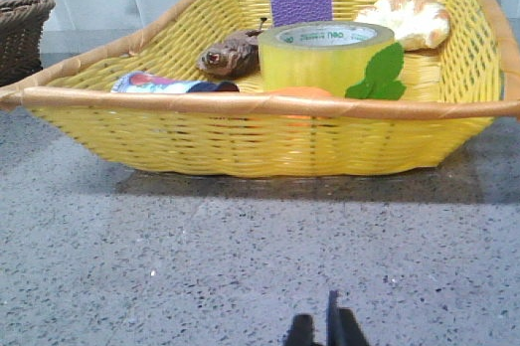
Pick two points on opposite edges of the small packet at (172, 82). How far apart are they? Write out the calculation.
Actual size ≈ 8.0 cm
Edges: (118, 81), (235, 85)
Size in the image = √((235 − 118)² + (85 − 81)²) = 117 px
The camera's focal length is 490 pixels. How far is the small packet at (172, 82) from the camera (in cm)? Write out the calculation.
Distance = focal length × actual size / size in the image = 490 × 8.0 / 117 = 33.5 cm
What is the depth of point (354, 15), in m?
0.562
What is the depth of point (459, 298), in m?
0.213
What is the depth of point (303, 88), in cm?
32.0
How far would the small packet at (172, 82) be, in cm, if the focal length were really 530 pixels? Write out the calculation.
Distance = focal length × actual size / size in the image = 530 × 8.0 / 117 = 36.2 cm
